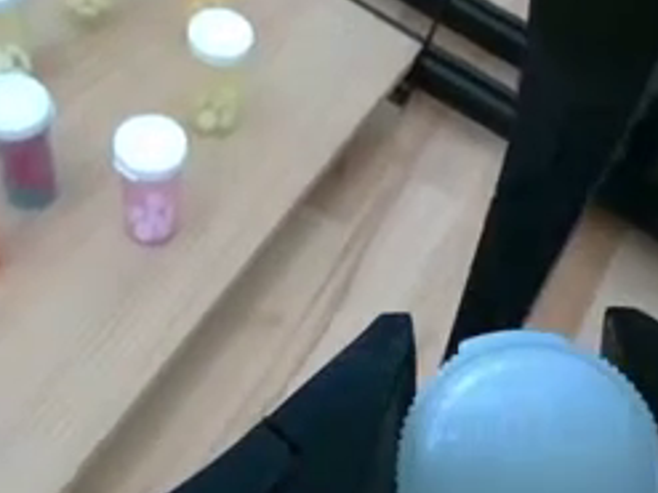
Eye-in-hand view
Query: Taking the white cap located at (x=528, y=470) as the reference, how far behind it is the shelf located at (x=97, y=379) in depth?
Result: 0.27m more distance.
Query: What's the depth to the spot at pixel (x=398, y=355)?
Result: Maybe 0.09m.
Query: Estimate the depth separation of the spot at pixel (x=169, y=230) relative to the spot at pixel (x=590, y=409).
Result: It's 0.30m deeper.
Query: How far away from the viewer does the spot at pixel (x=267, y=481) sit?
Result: The camera is 0.07m from the spot at pixel (x=267, y=481).
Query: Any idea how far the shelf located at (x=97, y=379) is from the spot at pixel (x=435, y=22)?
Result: approx 0.30m
